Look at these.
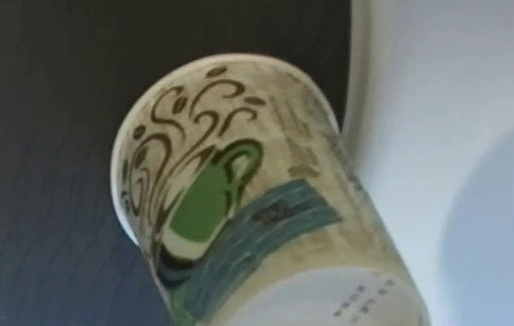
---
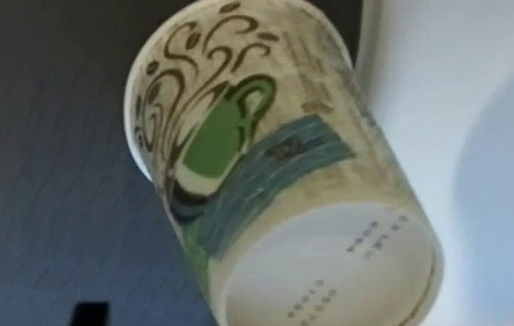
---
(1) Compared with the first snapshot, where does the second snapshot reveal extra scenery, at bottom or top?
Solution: bottom
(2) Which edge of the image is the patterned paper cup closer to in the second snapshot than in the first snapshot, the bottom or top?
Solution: top
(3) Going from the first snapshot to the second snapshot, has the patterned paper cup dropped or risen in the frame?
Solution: risen
